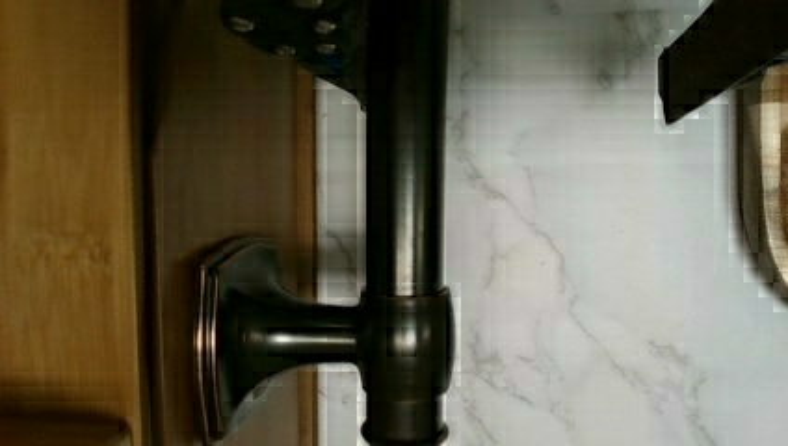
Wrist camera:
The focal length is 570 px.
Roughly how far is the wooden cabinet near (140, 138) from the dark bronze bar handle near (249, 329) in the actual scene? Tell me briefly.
Around 5.9cm.
